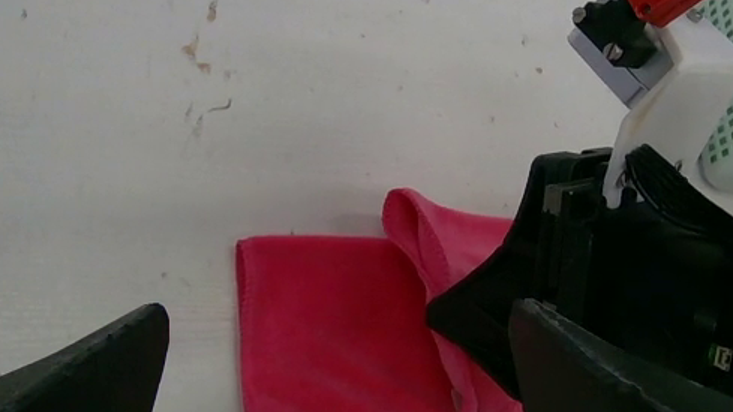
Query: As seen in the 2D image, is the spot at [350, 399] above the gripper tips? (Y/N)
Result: N
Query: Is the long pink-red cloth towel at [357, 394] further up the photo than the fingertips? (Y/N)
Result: N
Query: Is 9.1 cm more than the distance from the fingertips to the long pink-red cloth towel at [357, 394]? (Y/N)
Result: N
